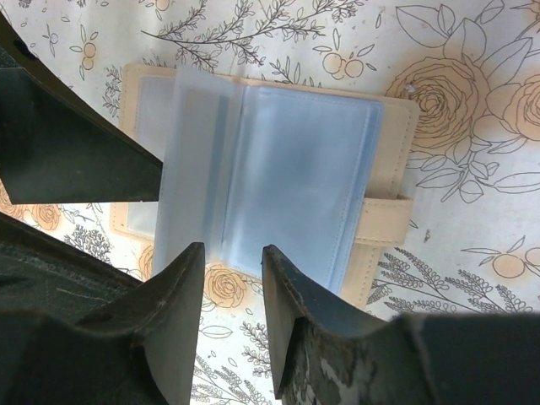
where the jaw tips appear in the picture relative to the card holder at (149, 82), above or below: Below.
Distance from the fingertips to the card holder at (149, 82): 0.120 meters.
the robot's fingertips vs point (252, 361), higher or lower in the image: Higher.
